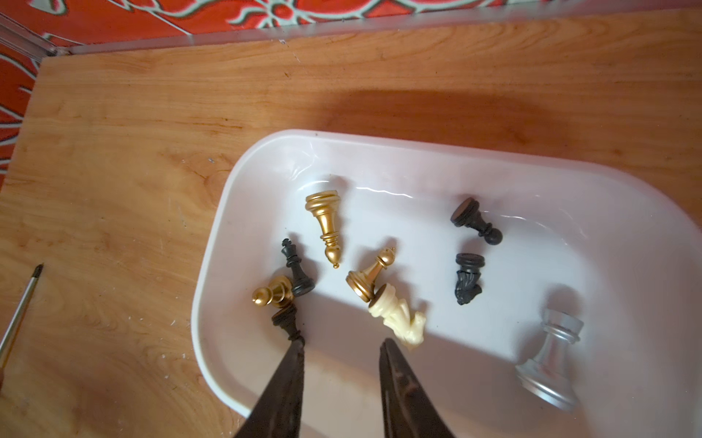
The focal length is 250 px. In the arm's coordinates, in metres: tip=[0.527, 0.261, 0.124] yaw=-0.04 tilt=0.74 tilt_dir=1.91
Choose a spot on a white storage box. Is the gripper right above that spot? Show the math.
White storage box: at (212, 265)
Going straight down, the gripper lands at: (381, 317)
Gap right in the image ≈ -0.108 m
Gap up in the image ≈ 0.033 m
Image right, in the arm's axes = (cos(yaw), sin(yaw)) = (cos(-0.04), sin(-0.04)) = (0.999, -0.040)
Image up, in the arm's axes = (-sin(yaw), cos(yaw)) = (0.040, 0.999)
Move = gap right · image right + gap up · image up = -0.108 · (0.999, -0.040) + 0.033 · (0.040, 0.999) = (-0.107, 0.037) m
New position = tip + move = (0.527, 0.261) + (-0.107, 0.037) = (0.420, 0.298) m
Distance to move = √((-0.107)² + 0.037²) = 0.113 m
Lined up (within 0.02 m)? 0.113 ≥ 0.02, so no
